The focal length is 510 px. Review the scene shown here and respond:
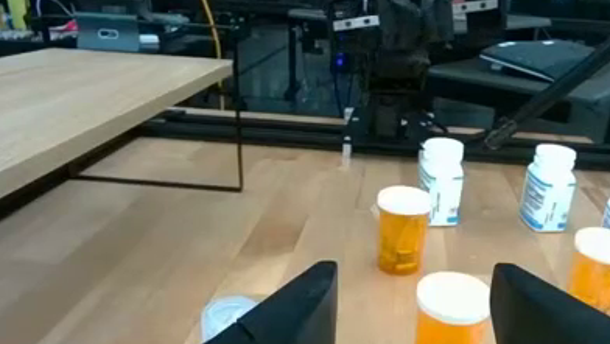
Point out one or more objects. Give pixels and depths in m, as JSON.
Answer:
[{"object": "orange bottle", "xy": [452, 333], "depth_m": 0.276}]

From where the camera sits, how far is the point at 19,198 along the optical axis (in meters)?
0.57

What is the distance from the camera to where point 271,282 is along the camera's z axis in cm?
42.2

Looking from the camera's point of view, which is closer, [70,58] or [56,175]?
[70,58]

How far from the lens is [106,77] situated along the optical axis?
1.462 feet

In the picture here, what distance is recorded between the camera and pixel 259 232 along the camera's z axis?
503 mm

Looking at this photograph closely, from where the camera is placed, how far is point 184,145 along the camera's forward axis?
74.9 centimetres

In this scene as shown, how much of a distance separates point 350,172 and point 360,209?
0.12m

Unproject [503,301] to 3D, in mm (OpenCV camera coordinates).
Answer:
(38, 25, 91)

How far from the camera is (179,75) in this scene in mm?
454

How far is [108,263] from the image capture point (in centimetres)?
45.0

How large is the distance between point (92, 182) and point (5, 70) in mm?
195

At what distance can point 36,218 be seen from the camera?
0.53 m

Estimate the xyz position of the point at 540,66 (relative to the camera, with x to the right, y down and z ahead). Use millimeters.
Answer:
(462, -208, 944)

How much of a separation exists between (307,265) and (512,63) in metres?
0.76

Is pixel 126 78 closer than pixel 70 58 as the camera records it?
Yes

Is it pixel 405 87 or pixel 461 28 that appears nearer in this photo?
pixel 461 28

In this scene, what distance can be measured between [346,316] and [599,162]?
20.40 inches
